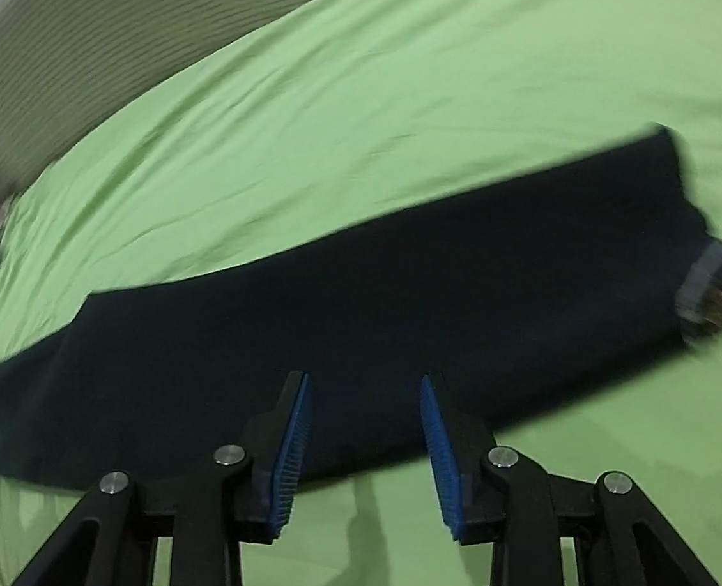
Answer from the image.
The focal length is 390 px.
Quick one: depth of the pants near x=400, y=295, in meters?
The camera is separated from the pants near x=400, y=295 by 0.201 meters.
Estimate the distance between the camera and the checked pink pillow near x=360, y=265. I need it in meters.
This photo doesn't show any checked pink pillow.
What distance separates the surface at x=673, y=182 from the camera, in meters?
The distance between the lens and the surface at x=673, y=182 is 0.171 meters.
